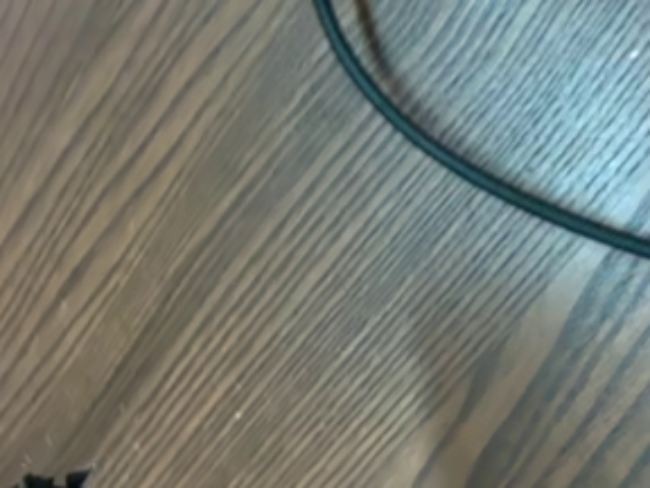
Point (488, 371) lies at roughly 19.9 cm from the camera.
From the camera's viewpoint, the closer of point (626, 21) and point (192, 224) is point (626, 21).
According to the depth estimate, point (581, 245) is 18.8 cm from the camera.
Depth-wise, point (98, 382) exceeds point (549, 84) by 7.0 cm.
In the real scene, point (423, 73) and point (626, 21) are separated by 5.6 cm, point to point.
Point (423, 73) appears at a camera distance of 20.5 cm.
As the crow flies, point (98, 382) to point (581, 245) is 16.8 cm.
